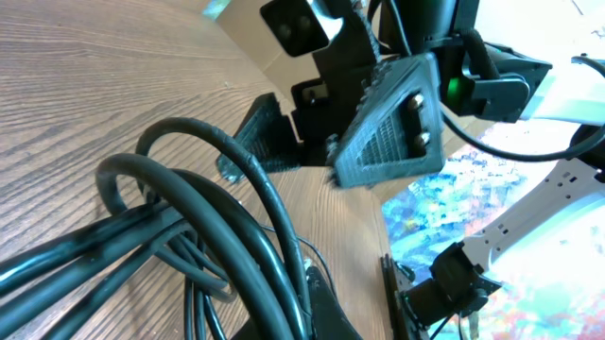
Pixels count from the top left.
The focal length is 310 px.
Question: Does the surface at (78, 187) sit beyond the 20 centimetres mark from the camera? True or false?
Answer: true

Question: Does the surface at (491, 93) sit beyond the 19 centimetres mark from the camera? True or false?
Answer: true

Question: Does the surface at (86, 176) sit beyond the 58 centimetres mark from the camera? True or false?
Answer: false

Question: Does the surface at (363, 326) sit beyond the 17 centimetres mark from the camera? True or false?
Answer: true

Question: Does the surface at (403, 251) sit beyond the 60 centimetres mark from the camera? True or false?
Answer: true

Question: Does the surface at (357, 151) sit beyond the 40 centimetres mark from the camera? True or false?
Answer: false

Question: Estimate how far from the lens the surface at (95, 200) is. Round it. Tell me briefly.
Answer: Somewhere near 24 centimetres.

